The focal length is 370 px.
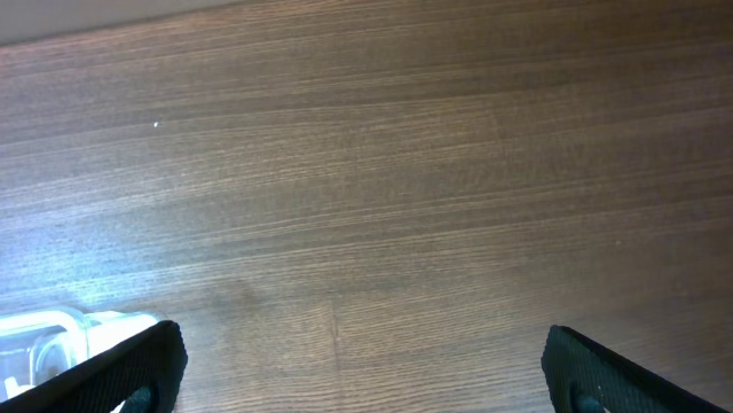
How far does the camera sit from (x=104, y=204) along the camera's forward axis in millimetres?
317

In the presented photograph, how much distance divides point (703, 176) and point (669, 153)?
0.112 feet

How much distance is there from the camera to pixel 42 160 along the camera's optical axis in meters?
0.325

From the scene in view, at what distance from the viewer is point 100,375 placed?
66 mm

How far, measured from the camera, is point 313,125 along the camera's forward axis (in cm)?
33.1

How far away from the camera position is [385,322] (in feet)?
0.986

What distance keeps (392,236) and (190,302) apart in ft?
0.571

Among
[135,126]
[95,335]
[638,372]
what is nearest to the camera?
[638,372]

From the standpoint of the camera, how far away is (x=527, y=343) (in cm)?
29.8

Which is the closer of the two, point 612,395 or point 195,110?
point 612,395

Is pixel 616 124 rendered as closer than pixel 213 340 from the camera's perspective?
No

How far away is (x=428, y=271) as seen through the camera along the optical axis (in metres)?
0.308

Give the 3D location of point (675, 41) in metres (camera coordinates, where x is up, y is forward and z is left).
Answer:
(0.154, 0.347, -0.294)

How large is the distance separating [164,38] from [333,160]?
201 mm

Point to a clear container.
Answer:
(47,330)

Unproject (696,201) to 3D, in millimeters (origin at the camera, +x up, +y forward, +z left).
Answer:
(3, 319, -289)

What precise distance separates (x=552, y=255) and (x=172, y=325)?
11.87 inches

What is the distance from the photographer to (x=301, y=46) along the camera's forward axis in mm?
345
